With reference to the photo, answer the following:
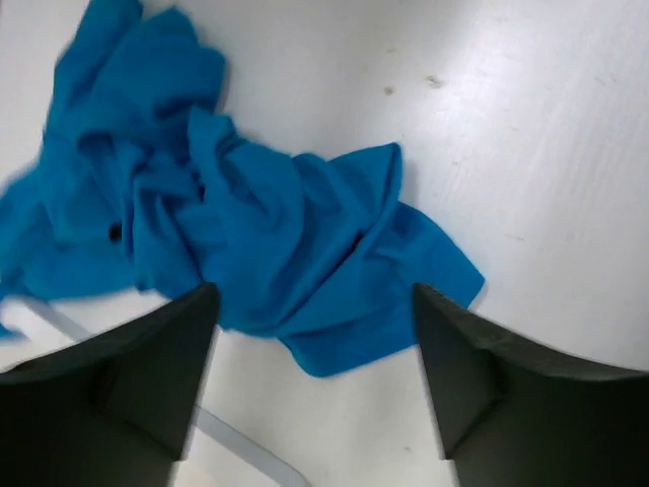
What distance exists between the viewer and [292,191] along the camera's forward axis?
0.774 feet

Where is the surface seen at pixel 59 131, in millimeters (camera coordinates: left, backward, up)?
(208, -304, 91)

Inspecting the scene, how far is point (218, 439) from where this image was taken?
0.287 m

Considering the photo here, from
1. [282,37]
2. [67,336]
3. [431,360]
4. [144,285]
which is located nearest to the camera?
[431,360]

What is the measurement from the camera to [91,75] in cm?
28.6

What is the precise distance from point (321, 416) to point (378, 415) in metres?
0.041

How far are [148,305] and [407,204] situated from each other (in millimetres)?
240

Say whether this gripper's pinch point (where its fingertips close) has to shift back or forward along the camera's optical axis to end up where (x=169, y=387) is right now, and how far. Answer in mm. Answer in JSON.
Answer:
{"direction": "back", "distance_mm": 45}

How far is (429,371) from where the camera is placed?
12.3 cm

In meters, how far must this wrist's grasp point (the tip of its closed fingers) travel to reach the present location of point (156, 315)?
0.058

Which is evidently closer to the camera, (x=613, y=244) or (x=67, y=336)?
(x=613, y=244)

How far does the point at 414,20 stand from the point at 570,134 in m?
0.111

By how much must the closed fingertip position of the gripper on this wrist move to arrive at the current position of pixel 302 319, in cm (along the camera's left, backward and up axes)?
(0.9, -8.7, -2.5)

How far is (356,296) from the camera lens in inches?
8.60

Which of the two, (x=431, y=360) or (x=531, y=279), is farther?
(x=531, y=279)

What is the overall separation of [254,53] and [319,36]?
0.054 meters

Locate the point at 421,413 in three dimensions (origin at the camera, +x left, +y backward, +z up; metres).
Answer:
(-0.056, -0.236, -0.098)

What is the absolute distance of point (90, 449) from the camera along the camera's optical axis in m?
0.071

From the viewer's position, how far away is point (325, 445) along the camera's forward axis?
266 mm

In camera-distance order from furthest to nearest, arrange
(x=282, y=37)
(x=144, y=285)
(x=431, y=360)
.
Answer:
(x=144, y=285), (x=282, y=37), (x=431, y=360)

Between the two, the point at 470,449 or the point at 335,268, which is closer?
the point at 470,449

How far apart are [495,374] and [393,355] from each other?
0.571 feet

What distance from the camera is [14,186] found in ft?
1.301

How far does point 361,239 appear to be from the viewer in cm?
21.3

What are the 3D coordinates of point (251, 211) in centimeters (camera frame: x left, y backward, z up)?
(4.7, -24.7, 2.3)

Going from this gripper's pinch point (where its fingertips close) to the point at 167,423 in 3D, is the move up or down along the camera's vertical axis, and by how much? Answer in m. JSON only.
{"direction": "down", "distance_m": 0.029}

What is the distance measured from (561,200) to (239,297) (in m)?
0.193
